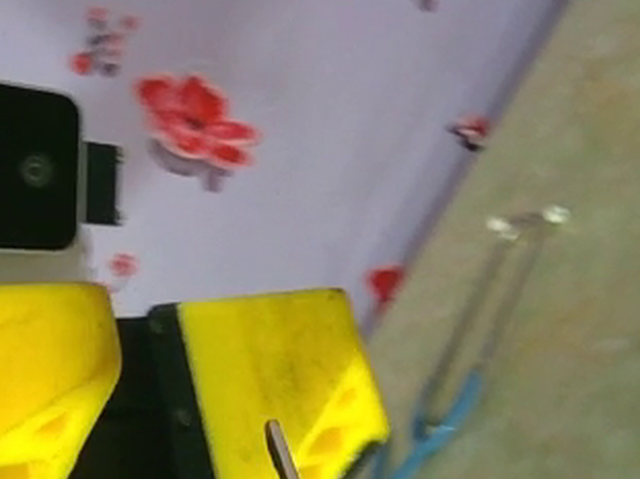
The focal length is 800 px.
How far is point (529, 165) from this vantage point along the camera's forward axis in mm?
620

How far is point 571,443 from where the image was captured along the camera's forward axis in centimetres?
39.5

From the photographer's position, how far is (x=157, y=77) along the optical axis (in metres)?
0.721

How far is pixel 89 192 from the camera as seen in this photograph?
214 mm

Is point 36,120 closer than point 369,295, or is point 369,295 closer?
point 36,120

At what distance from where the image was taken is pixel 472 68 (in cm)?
80.8

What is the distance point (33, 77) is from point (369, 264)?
346 mm

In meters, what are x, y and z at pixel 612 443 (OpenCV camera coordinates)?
(0.137, 0.096, 0.371)

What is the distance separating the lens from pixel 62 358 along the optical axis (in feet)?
0.372

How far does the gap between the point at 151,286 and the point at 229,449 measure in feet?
1.845

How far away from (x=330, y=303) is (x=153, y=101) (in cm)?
60.3

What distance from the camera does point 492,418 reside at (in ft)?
1.529

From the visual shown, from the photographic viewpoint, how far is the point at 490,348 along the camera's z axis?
507mm

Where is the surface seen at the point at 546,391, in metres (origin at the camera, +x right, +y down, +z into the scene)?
(0.125, 0.084, 0.438)

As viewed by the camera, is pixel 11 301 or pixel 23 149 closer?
pixel 11 301

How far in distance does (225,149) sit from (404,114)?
0.181 meters

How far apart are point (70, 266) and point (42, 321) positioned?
0.306 feet

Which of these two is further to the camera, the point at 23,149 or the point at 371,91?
the point at 371,91

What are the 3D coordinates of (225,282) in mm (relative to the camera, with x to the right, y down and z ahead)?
(-87, 40, 738)

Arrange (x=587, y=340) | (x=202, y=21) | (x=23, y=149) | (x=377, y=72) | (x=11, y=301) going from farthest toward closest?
(x=377, y=72)
(x=202, y=21)
(x=587, y=340)
(x=23, y=149)
(x=11, y=301)

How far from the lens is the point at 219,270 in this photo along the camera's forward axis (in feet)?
2.416

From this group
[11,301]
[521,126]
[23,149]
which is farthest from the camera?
[521,126]

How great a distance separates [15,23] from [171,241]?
22.7cm
